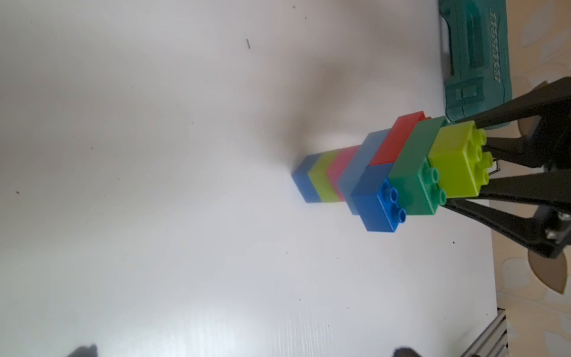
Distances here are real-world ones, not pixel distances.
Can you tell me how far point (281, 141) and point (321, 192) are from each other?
5.5 cm

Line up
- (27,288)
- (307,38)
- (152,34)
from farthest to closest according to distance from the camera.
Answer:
1. (307,38)
2. (152,34)
3. (27,288)

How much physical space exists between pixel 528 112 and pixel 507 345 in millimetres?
677

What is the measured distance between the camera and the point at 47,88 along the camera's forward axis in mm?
148

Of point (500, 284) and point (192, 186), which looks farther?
point (500, 284)

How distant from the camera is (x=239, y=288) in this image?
226mm

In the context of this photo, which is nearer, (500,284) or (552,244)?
(552,244)

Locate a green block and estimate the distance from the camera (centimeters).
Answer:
(397, 173), 21.1 centimeters

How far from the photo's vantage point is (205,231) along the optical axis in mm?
209

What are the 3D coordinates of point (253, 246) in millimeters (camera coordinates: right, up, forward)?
(-27, -52, 239)

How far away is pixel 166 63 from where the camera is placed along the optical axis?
0.199 m

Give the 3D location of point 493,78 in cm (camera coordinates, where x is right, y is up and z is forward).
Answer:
(33.7, 15.3, 55.4)

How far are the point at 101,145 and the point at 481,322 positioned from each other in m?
0.709

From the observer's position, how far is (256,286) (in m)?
0.238

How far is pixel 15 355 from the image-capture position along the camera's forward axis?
12.8 cm

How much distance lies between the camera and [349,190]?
22.3 cm

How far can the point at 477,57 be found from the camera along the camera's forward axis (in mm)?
541

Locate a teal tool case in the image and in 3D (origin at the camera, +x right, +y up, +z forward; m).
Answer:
(476, 34), at (0.306, 0.218, 0.548)

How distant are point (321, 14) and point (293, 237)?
21.9 centimetres
